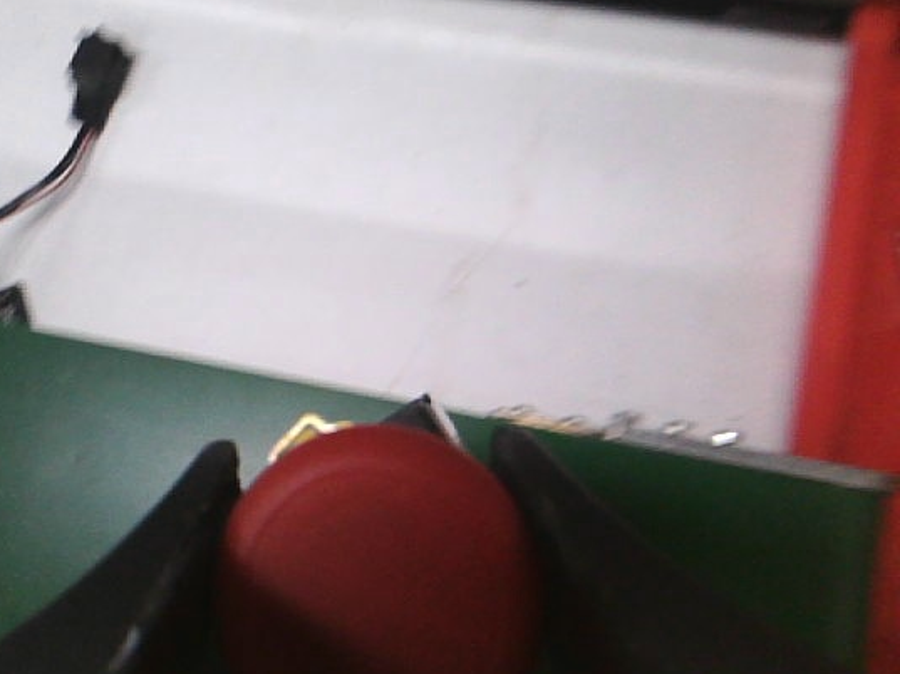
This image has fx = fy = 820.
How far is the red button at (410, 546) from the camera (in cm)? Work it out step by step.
Real size: about 3.2 cm
Opposite edges: (222, 546), (528, 546)
Apparent size = 528 - 222 = 306 px
Distance from the camera = focal length * real size / apparent size = 820 * 3.2 / 306 = 8.6 cm
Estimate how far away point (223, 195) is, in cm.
34.3
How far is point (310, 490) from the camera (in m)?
0.087
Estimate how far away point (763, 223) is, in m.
0.311
